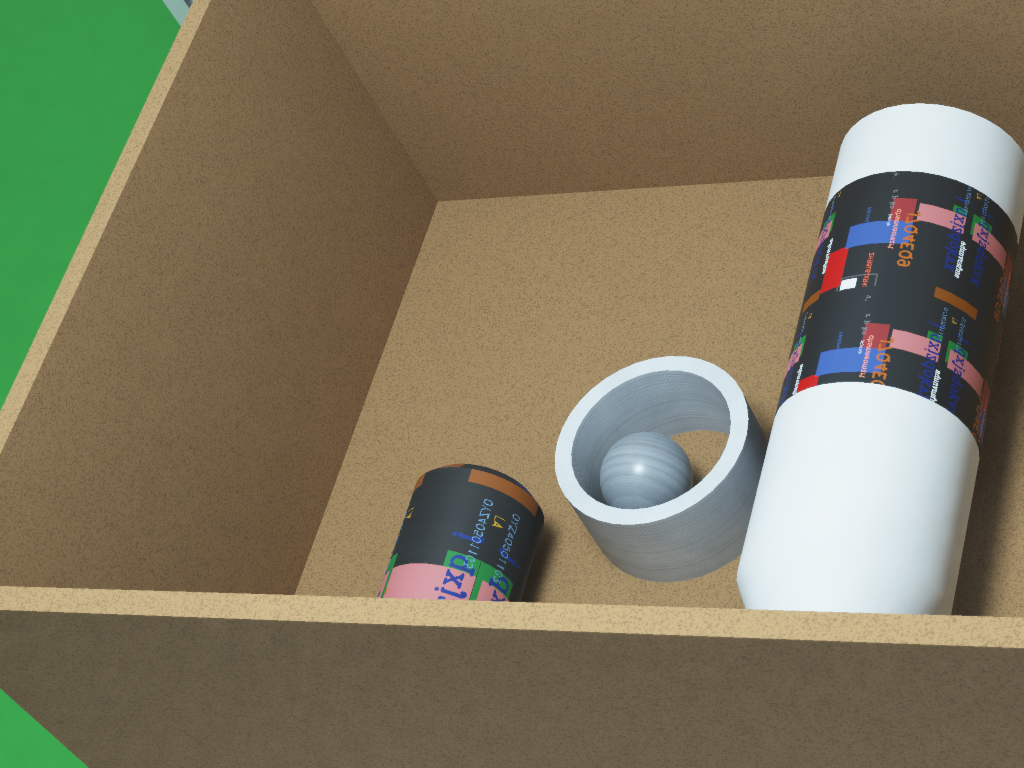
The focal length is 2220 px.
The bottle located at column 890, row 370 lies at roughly 92 cm from the camera.
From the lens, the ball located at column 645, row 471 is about 100 cm away.
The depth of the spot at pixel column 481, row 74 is 112 cm.
